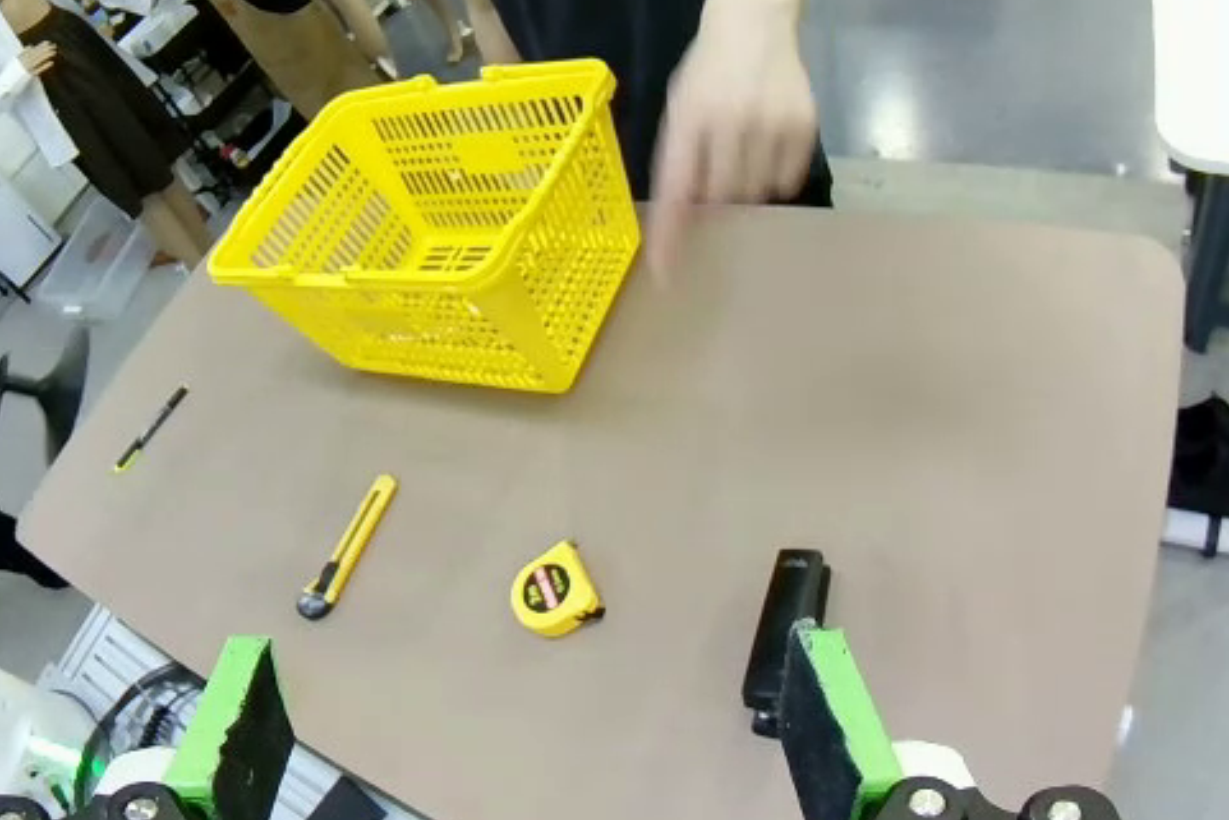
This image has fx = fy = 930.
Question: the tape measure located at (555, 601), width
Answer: 6.2 centimeters

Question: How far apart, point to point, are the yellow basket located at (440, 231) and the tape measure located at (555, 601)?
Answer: 49.3 centimeters

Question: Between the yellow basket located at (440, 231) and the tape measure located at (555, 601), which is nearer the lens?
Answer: The tape measure

